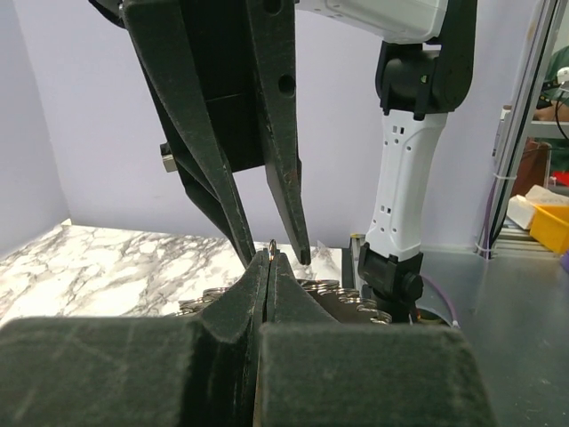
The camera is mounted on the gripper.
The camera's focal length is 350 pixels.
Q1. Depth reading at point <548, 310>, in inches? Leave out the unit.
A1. 23.9

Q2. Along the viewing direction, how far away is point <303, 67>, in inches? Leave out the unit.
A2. 27.9

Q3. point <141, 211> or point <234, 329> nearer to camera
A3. point <234, 329>

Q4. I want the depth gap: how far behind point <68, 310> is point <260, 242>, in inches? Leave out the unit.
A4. 9.9

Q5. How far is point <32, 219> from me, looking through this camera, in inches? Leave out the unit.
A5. 31.9

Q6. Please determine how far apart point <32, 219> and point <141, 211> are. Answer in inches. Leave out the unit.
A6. 9.5

